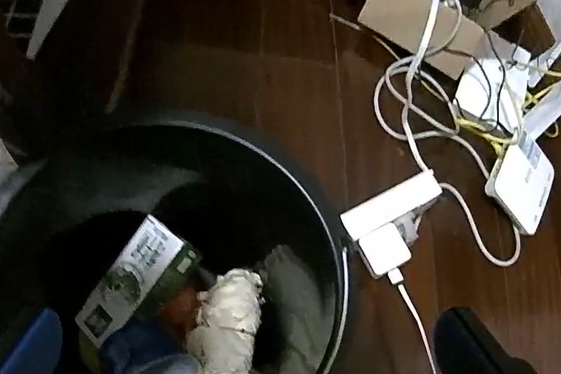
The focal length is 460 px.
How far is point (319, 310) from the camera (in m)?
0.308
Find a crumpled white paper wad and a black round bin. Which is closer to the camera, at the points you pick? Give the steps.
Crumpled white paper wad: at (228, 324), depth ≈ 39.9 cm
Black round bin: at (319, 214), depth ≈ 29.7 cm
Compare the depths: 29.7 < 39.9
Closer to the camera: black round bin
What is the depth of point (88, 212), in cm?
38.0
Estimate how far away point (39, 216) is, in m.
0.313
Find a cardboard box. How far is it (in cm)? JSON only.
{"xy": [400, 12], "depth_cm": 66.6}
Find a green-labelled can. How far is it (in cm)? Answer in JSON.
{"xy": [140, 269], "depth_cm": 40.3}
